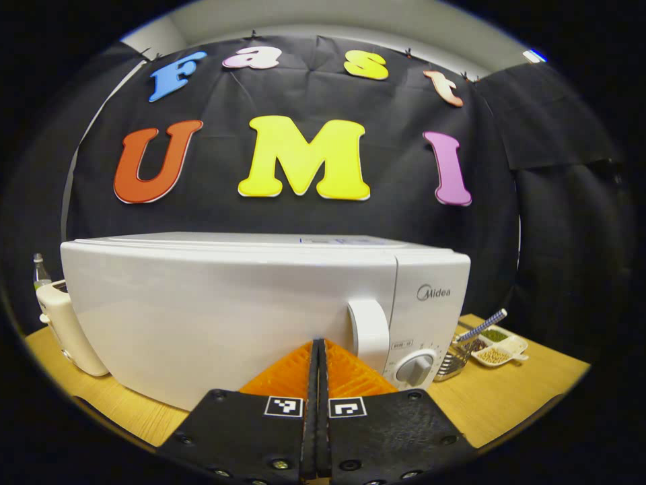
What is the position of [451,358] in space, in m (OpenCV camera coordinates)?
(0.212, 0.215, 0.260)

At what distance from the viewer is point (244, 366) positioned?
0.423 ft

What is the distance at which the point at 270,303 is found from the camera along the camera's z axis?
130mm

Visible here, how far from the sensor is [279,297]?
13.0cm

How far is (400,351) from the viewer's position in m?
0.139

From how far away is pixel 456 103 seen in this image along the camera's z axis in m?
0.618

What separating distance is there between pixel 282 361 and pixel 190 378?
10.7 cm

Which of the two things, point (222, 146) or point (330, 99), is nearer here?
point (222, 146)

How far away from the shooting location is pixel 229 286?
0.126 meters

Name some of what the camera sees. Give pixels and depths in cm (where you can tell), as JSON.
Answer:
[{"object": "white microwave", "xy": [232, 316], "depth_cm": 12.7}, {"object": "bottle", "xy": [39, 269]}, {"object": "cream toaster", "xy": [64, 331]}]

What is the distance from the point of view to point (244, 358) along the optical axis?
129 millimetres

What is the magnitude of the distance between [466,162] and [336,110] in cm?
50.5

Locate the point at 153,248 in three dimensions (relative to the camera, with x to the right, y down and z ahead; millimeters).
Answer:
(-127, 4, 124)

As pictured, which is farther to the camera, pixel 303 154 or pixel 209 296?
pixel 303 154

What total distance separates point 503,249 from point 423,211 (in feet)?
1.492

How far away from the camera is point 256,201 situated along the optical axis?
0.508 m

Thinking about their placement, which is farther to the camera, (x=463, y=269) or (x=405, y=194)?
(x=405, y=194)

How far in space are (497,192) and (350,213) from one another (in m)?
0.656
